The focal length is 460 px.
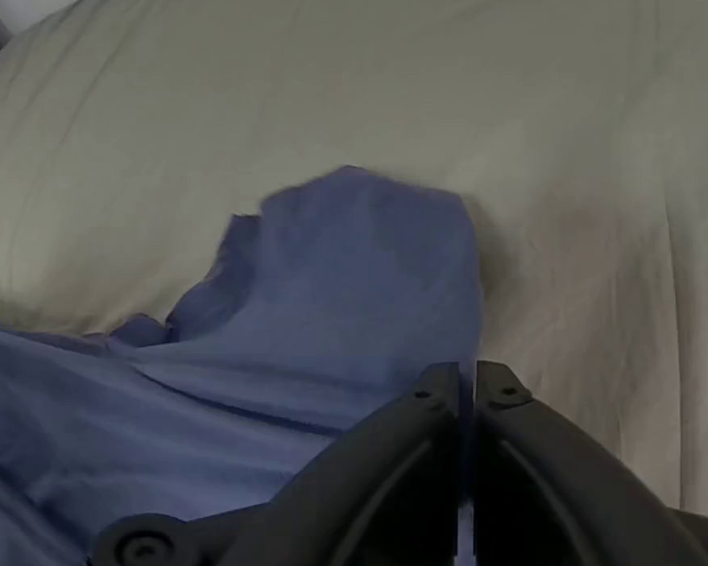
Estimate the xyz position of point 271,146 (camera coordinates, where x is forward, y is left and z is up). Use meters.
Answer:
(0.345, 0.067, 0.102)

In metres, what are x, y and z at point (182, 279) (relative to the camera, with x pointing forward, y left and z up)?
(0.321, 0.123, -0.002)

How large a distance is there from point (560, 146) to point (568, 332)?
0.12 m

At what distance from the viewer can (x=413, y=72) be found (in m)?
0.32

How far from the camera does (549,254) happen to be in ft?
0.75

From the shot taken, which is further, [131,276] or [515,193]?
[131,276]

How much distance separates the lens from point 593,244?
22.1cm

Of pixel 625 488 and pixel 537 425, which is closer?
pixel 625 488

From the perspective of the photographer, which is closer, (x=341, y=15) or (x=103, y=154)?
(x=341, y=15)

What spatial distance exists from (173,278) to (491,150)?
0.786ft

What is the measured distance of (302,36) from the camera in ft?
1.33

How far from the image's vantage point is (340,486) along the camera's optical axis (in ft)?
0.24

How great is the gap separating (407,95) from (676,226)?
210mm

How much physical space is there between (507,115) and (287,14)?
30.3 cm

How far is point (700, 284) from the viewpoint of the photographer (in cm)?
18.8

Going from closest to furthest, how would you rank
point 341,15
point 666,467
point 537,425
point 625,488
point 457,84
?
point 625,488 < point 537,425 < point 666,467 < point 457,84 < point 341,15

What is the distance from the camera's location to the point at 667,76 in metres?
0.23

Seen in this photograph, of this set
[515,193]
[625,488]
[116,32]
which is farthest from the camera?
[116,32]

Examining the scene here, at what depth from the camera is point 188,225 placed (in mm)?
341

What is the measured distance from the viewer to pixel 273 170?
333 mm

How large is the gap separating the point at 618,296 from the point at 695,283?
0.04 metres

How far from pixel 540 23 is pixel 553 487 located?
0.35m

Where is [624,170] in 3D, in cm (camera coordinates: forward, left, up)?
(22.7, -15.6, 6.2)
